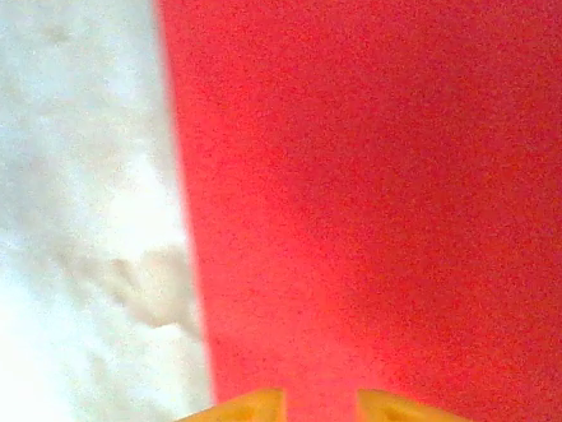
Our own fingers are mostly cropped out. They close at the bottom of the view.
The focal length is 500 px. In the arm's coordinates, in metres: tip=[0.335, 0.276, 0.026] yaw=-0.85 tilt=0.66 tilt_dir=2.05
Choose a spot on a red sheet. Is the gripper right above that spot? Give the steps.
Red sheet: at (450, 144)
Spot straight below the gripper: (368, 371)
Offset right in the picture ≈ 0.014 m
Offset up in the picture ≈ 0.050 m
Picture right, in the arm's axes = (cos(yaw), sin(yaw)) = (cos(-0.85), sin(-0.85)) = (0.660, -0.751)
Picture up, in the arm's axes = (-sin(yaw), cos(yaw)) = (0.751, 0.660)
Move = offset right * picture right + offset up * picture up = 0.014 * (0.660, -0.751) + 0.050 * (0.751, 0.660) = (0.047, 0.022) m
Goal = tip + move = (0.335, 0.276) + (0.047, 0.022) = (0.382, 0.298) m
Length of the move = sqrt(0.047^2 + 0.022^2) = 0.052 m
Lined up (within 0.02 m)? 0.052 >= 0.02, so no
